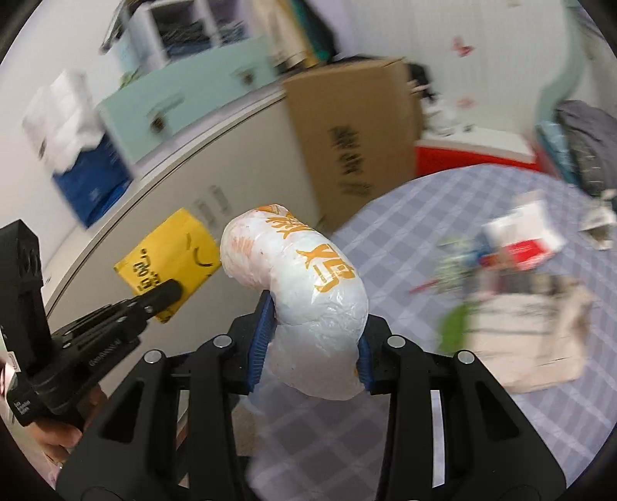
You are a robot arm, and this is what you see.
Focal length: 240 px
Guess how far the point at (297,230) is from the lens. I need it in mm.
119 millimetres
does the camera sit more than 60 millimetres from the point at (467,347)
yes
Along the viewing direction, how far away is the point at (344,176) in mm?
1011 millimetres
